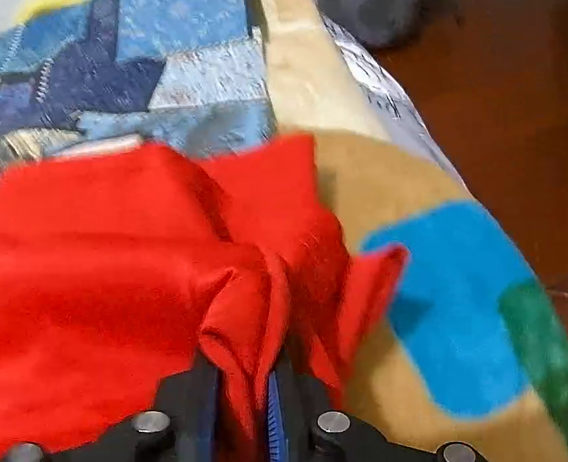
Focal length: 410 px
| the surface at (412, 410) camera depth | 14.1 centimeters. |
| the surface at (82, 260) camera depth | 12.4 centimeters. |
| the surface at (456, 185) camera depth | 23.0 centimeters. |
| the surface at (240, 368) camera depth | 9.1 centimeters. |
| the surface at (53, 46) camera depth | 51.3 centimeters. |
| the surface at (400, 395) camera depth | 14.7 centimeters. |
